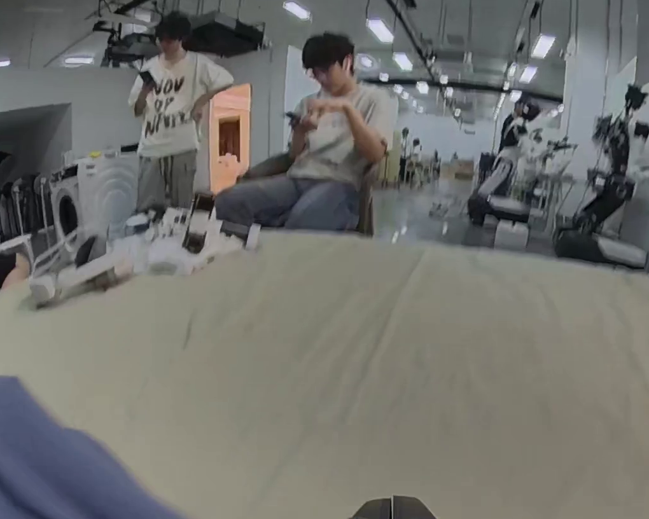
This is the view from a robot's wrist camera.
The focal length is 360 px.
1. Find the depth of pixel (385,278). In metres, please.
0.681
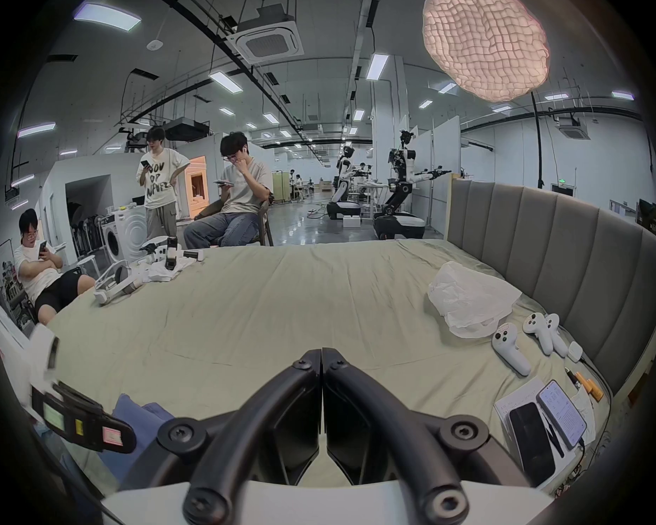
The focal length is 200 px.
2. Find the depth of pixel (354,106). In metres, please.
5.571
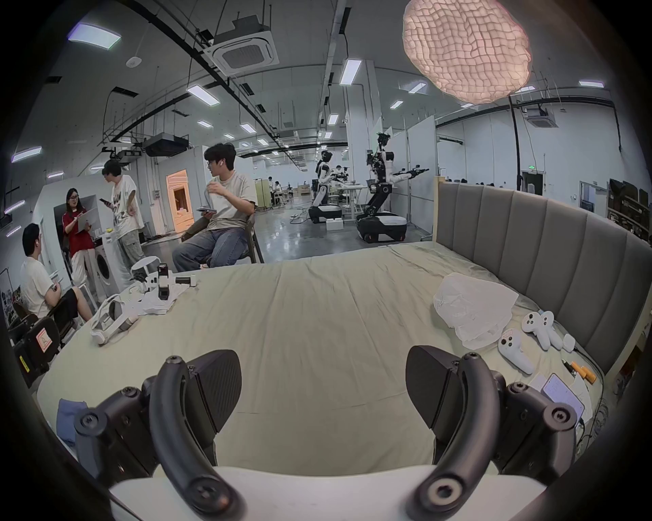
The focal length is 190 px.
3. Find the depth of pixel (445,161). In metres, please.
6.706
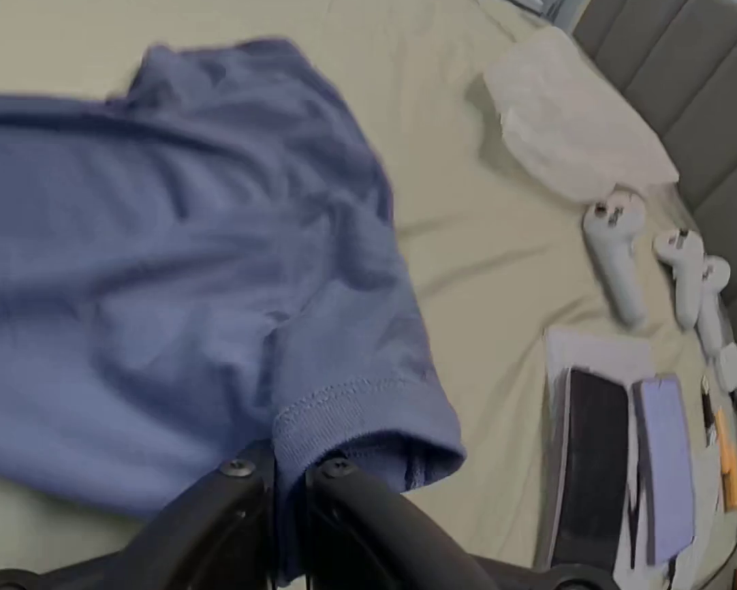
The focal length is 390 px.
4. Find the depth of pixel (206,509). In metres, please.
0.066
